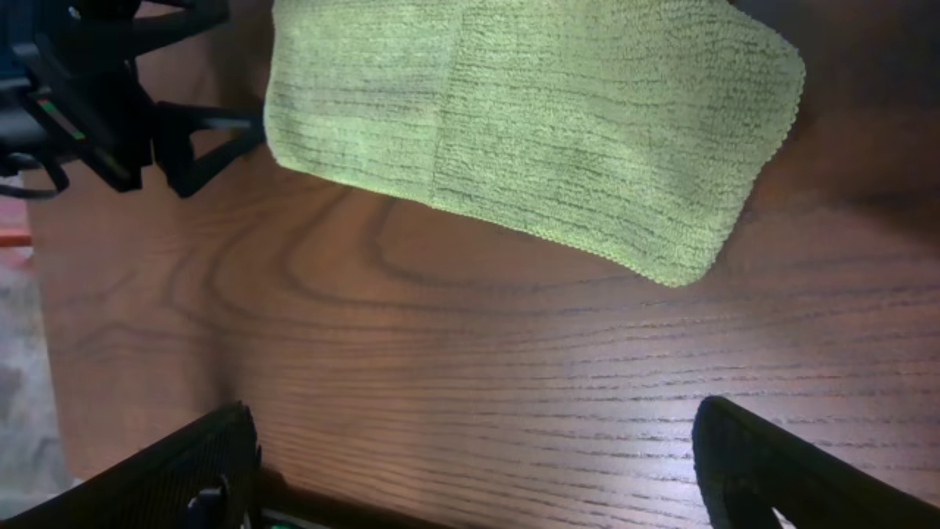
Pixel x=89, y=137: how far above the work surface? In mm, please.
about 103mm
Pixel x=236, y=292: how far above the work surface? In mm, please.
about 0mm
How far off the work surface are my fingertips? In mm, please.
about 116mm
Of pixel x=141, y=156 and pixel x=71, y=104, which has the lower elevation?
pixel x=141, y=156
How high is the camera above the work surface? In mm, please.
about 188mm
